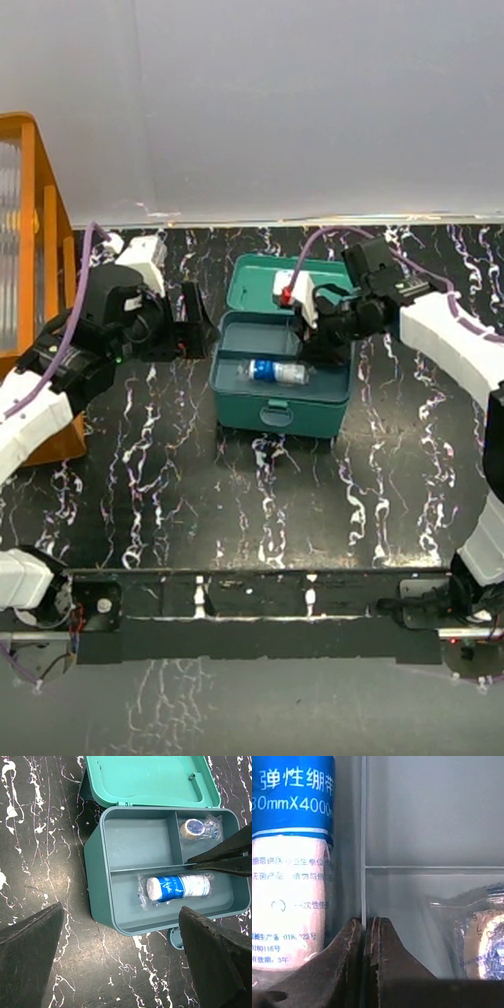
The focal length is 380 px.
Along the viewing direction, how far away is the wrapped blue-and-white bandage roll near (284, 846)? Reply in plain English.
The depth is 127 mm.
distance from camera to the small wrapped tape roll near (503, 943)? Reply in plain English.
The depth is 137 mm.
camera to the point at (502, 956) distance pls
Reply in plain English.
The depth is 137 mm.
